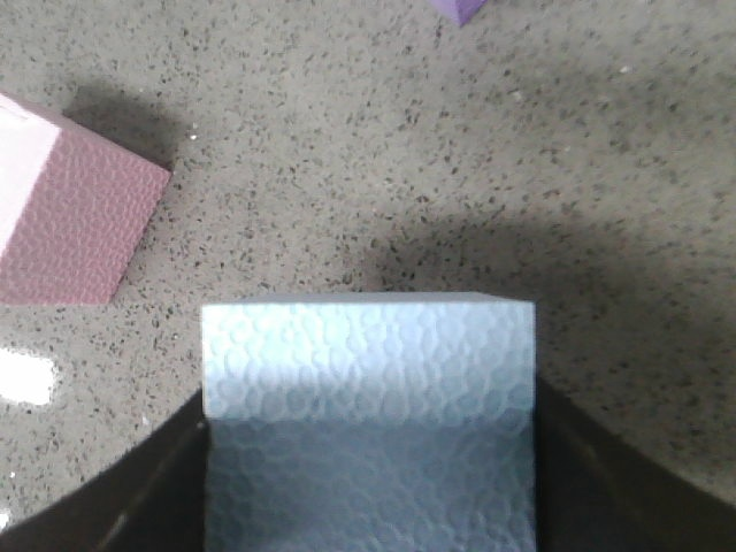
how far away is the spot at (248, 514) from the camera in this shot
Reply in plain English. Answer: 0.100 m.
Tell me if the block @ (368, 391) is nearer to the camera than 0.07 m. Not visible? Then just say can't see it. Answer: No
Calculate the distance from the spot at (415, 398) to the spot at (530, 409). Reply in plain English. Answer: About 0.020 m, straight-line.
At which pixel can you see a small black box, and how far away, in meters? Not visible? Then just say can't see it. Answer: can't see it
